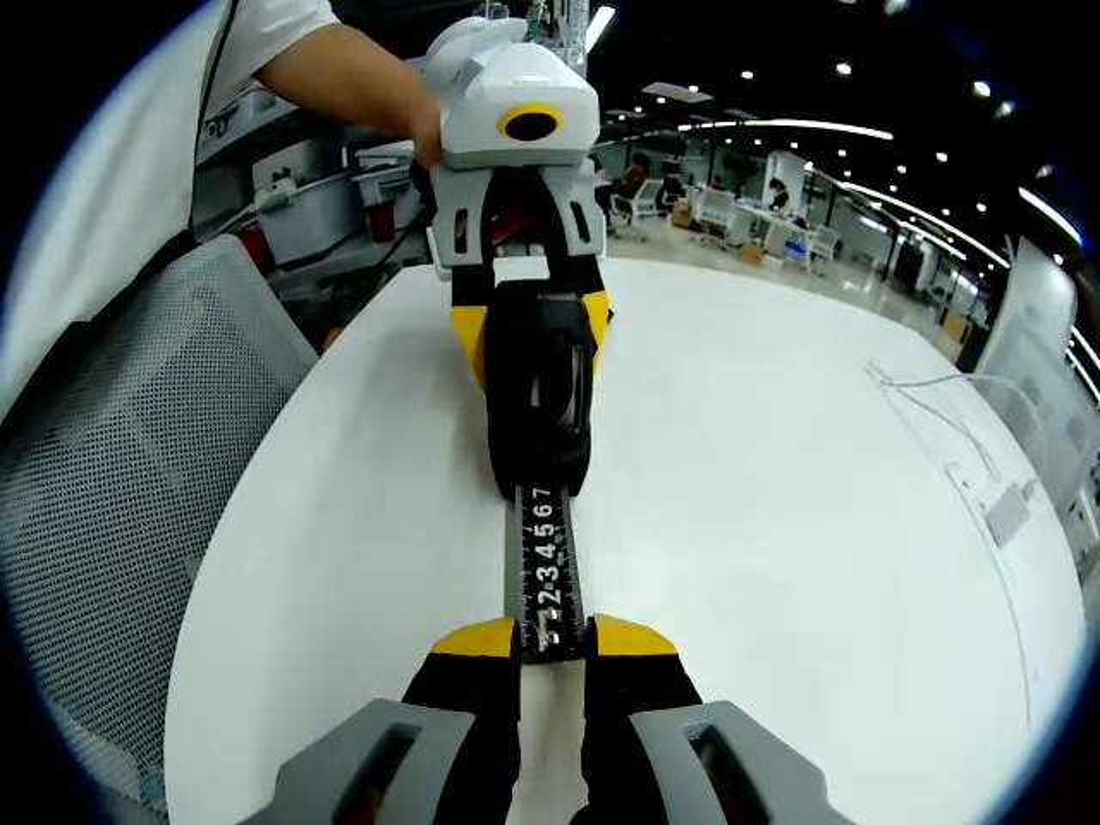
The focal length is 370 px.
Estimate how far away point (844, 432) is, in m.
0.218
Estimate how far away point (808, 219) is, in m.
3.565
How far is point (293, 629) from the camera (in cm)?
11.0
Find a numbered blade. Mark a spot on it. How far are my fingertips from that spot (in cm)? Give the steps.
Where the fingertips would meet: pixel (564, 603), depth ~ 12.5 cm
Numbered blade: pixel (552, 614), depth ~ 11.5 cm
Ahead = object depth - fingertip depth = 11.5 - 12.5 = -1.0 cm
Right of the fingertips ~ -0.4 cm
Down from the fingertips ~ -0.1 cm
Distance = sqrt(ahead**2 + right**2 + down**2) = sqrt((-1.0)**2 + (-0.4)**2 + (-0.1)**2) = 1.1 cm
